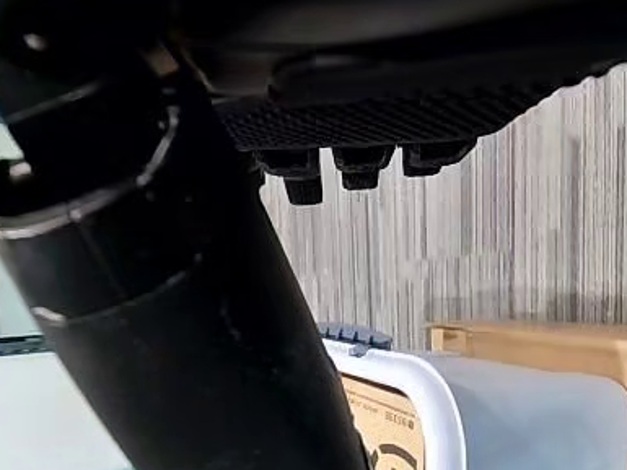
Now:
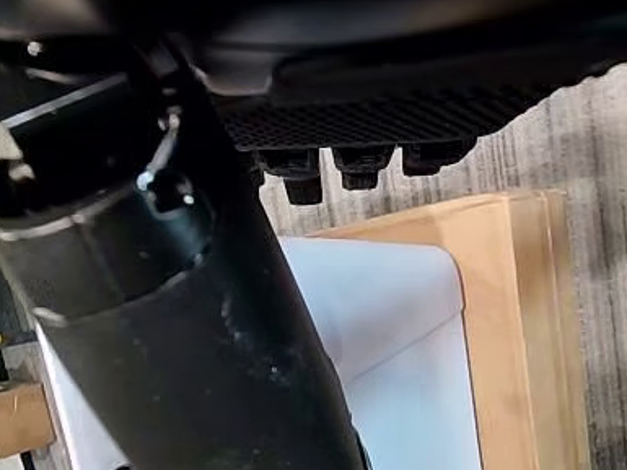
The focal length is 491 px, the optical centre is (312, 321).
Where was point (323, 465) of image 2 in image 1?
on the gripper
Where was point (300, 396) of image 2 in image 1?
on the gripper
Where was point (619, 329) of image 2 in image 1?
out of view
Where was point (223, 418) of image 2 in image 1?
on the gripper
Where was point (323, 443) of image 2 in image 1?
on the gripper
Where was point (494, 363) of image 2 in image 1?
out of view
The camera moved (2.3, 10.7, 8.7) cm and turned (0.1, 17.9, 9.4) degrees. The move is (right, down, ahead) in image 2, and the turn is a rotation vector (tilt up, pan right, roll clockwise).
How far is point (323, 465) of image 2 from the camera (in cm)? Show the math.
In image 1: it moves with the camera, so can't triangulate
Depth ≈ 7.9 cm
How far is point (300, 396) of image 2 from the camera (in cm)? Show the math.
In image 1: it moves with the camera, so can't triangulate
Depth ≈ 7.4 cm
